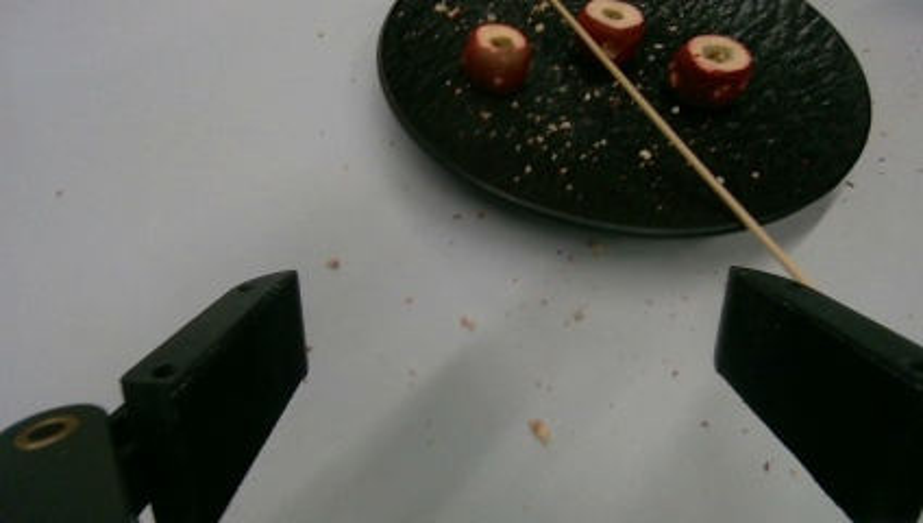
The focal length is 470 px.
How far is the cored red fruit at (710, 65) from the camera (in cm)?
20.8
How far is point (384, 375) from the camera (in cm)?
15.2
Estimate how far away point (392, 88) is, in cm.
19.1
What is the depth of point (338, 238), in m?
0.180
